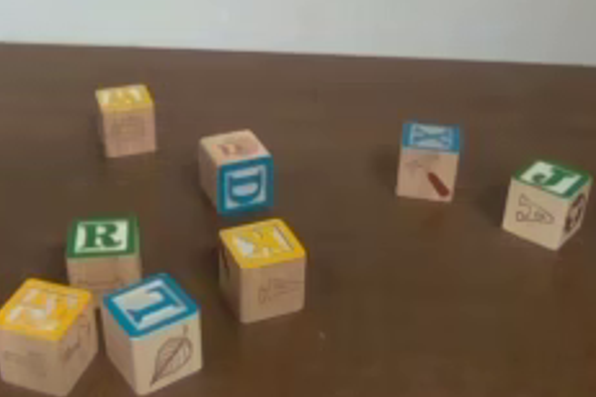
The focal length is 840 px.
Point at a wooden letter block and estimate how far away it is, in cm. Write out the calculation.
Position in the image: (42, 320)
Edge pixels: (34, 388), (56, 285)
Apparent span = √((56 - 34)² + (388 - 285)²) = 105 px
Actual span ≈ 4.1 cm
Distance from the camera = focal length × actual span / apparent span = 840 × 4.1 / 105 = 32.8 cm
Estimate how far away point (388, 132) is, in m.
0.537
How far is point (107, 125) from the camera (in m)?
0.496
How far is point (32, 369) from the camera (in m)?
0.332
